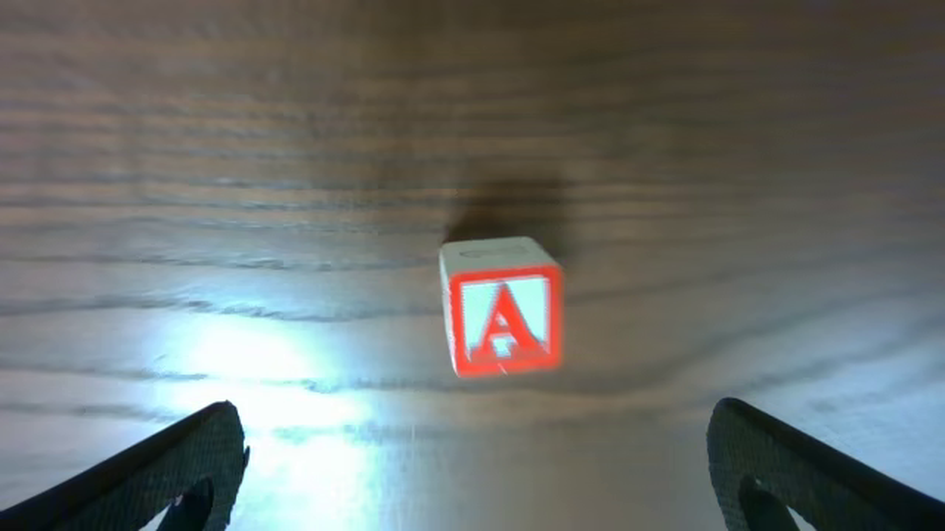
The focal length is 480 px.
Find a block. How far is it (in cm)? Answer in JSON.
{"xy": [499, 273], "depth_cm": 12.5}
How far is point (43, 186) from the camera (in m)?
0.13
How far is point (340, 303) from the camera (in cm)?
15.2
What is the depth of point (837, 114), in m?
0.16
